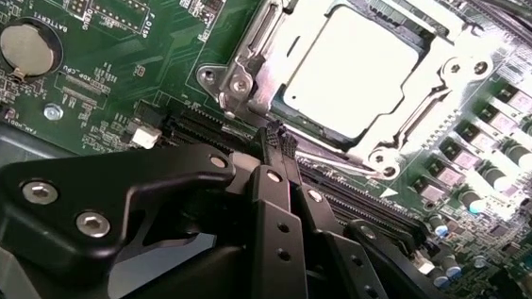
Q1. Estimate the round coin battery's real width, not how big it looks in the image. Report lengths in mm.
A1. 23 mm

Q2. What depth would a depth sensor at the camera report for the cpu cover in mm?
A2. 138 mm

